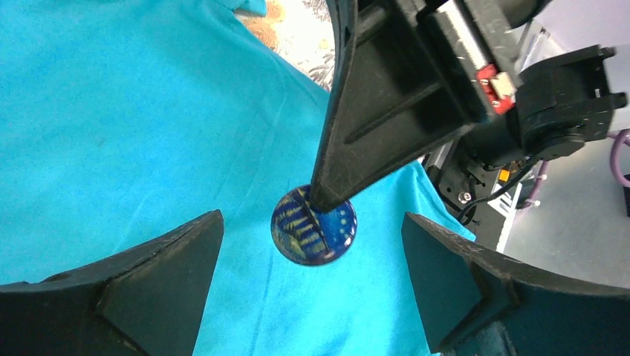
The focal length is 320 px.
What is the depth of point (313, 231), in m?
0.159
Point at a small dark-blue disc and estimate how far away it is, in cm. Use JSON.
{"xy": [311, 233], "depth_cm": 15.9}
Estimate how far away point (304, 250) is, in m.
0.160
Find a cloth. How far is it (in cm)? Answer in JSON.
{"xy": [163, 116], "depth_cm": 28.5}
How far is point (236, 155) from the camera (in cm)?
29.9
